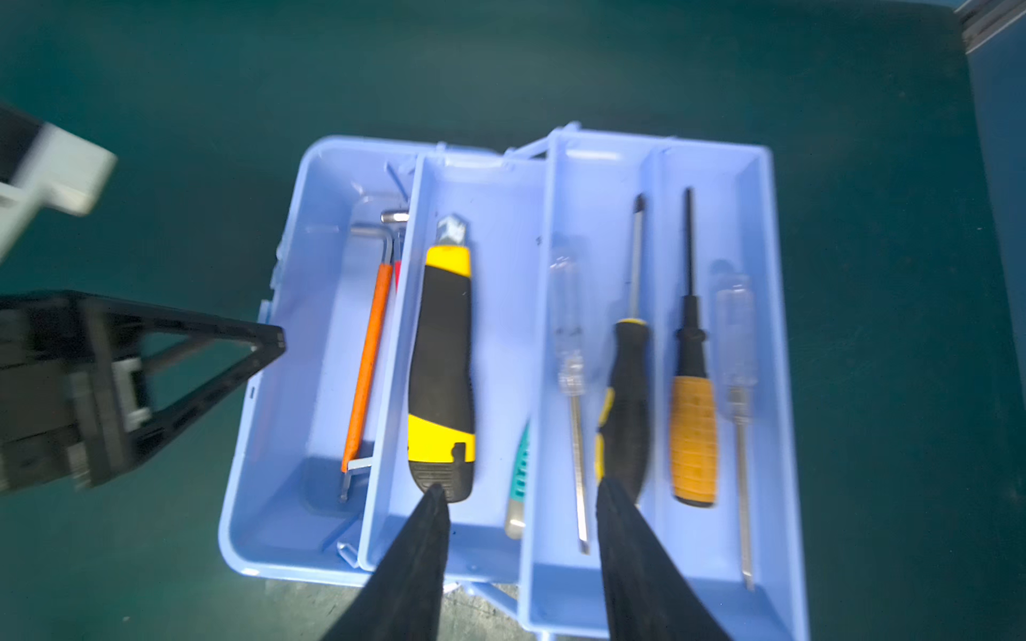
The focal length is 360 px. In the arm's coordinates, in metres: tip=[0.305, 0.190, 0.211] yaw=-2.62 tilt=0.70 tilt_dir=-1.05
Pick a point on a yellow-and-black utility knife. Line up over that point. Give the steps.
Yellow-and-black utility knife: at (444, 361)
Where the gripper would land: (509, 444)
Offset right in the image ≈ -0.039 m
Offset up in the image ≈ 0.047 m
Image right, in the arm's axes = (cos(yaw), sin(yaw)) = (cos(-2.62), sin(-2.62)) = (-0.867, -0.498)
Image up, in the arm's axes = (-sin(yaw), cos(yaw)) = (0.498, -0.867)
Move = offset right * image right + offset up * image up = -0.039 * (-0.867, -0.498) + 0.047 * (0.498, -0.867) = (0.057, -0.021) m
Target = tip + move = (0.305, 0.190) + (0.057, -0.021) = (0.362, 0.169) m
Distance to move = sqrt(0.057^2 + (-0.021)^2) = 0.061 m
Lined up to begin with (within 0.02 m)? 0.061 >= 0.02, so no
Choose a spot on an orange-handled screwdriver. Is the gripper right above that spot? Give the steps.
Orange-handled screwdriver: at (692, 433)
Where the gripper would land: (509, 444)
Offset right in the image ≈ 0.089 m
Offset up in the image ≈ 0.010 m
Image right, in the arm's axes = (cos(yaw), sin(yaw)) = (cos(-2.62), sin(-2.62)) = (-0.867, -0.498)
Image up, in the arm's axes = (-sin(yaw), cos(yaw)) = (0.498, -0.867)
Move = offset right * image right + offset up * image up = 0.089 * (-0.867, -0.498) + 0.010 * (0.498, -0.867) = (-0.072, -0.053) m
Target = tip + move = (0.305, 0.190) + (-0.072, -0.053) = (0.233, 0.137) m
Distance to move = sqrt((-0.072)^2 + (-0.053)^2) = 0.089 m
Lined up (within 0.02 m)? 0.089 >= 0.02, so no
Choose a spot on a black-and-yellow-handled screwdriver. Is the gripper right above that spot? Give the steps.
Black-and-yellow-handled screwdriver: at (629, 399)
Where the gripper would land: (509, 444)
Offset right in the image ≈ 0.058 m
Offset up in the image ≈ 0.025 m
Image right, in the arm's axes = (cos(yaw), sin(yaw)) = (cos(-2.62), sin(-2.62)) = (-0.867, -0.498)
Image up, in the arm's axes = (-sin(yaw), cos(yaw)) = (0.498, -0.867)
Move = offset right * image right + offset up * image up = 0.058 * (-0.867, -0.498) + 0.025 * (0.498, -0.867) = (-0.038, -0.051) m
Target = tip + move = (0.305, 0.190) + (-0.038, -0.051) = (0.267, 0.139) m
Distance to move = sqrt((-0.038)^2 + (-0.051)^2) = 0.064 m
Lined up (within 0.02 m)? 0.064 >= 0.02, so no
